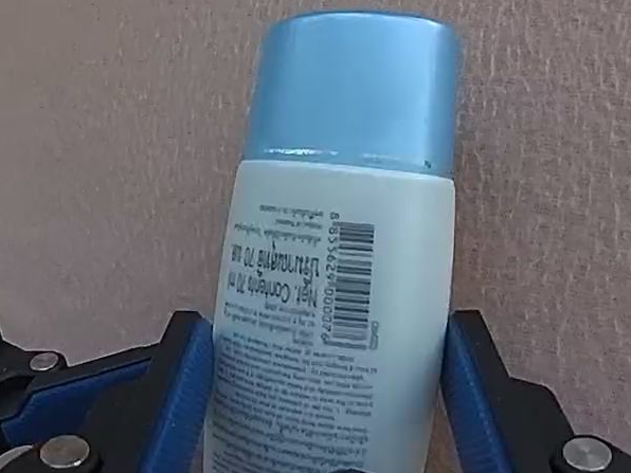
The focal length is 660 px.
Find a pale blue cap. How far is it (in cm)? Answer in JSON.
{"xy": [346, 87], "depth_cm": 11.5}
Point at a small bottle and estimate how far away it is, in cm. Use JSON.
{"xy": [340, 235], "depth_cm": 11.0}
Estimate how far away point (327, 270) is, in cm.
11.0
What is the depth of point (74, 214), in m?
0.207
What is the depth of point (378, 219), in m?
0.110
